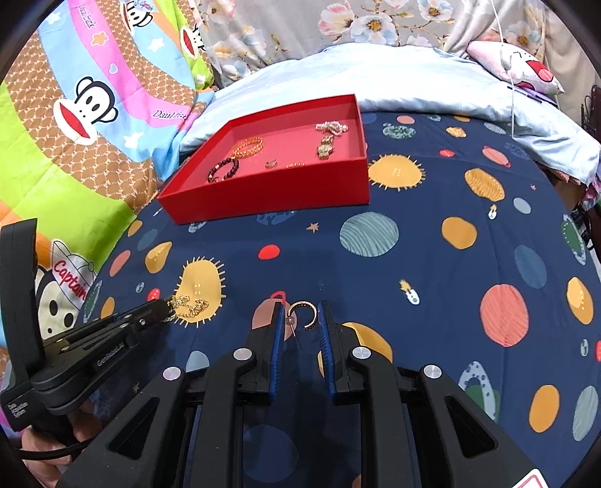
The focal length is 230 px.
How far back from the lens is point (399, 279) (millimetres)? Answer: About 158 mm.
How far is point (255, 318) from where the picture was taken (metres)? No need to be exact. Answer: About 0.17 m.
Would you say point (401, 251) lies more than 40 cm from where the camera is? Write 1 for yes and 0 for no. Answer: 0
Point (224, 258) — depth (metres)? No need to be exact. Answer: About 0.22 m.
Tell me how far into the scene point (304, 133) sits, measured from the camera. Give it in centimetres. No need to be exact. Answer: About 35 cm.
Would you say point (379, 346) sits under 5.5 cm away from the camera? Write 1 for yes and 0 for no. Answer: 0
